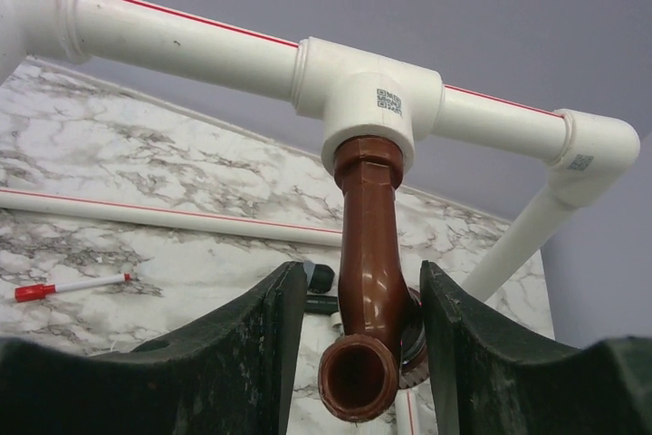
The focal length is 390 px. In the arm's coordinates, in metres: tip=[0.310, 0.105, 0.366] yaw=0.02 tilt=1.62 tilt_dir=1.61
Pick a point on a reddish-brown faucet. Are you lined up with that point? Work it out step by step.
Reddish-brown faucet: at (370, 236)
Where the gripper would land if it went straight down: (361, 269)
Error right in the image ≈ -0.003 m
Error up in the image ≈ -0.004 m
Image right, in the arm's axes = (cos(yaw), sin(yaw)) = (cos(0.02), sin(0.02)) = (1.000, 0.020)
Image up, in the arm's axes = (-sin(yaw), cos(yaw)) = (-0.020, 1.000)
Move = error right × image right + error up × image up = -0.003 × (1.000, 0.020) + (-0.004) × (-0.020, 1.000) = (-0.003, -0.004) m
Target = tip + move = (0.310, 0.105) + (-0.003, -0.004) = (0.307, 0.101) m
Length of the move = √((-0.003)² + (-0.004)²) = 0.005 m
Lined up (within 0.02 m)? 0.005 < 0.02, so yes
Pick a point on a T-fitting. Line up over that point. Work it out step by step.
T-fitting: at (380, 100)
Where the gripper would land if it went straight down: (361, 269)
Error right in the image ≈ -0.004 m
Error up in the image ≈ 0.051 m
Image right, in the arm's axes = (cos(yaw), sin(yaw)) = (cos(0.02), sin(0.02)) = (1.000, 0.020)
Image up, in the arm's axes = (-sin(yaw), cos(yaw)) = (-0.020, 1.000)
Move = error right × image right + error up × image up = -0.004 × (1.000, 0.020) + 0.051 × (-0.020, 1.000) = (-0.005, 0.051) m
Target = tip + move = (0.310, 0.105) + (-0.005, 0.051) = (0.305, 0.156) m
Length of the move = √((-0.005)² + 0.051²) = 0.051 m
Lined up before moving (within 0.02 m)? 0.051 ≥ 0.02, so no
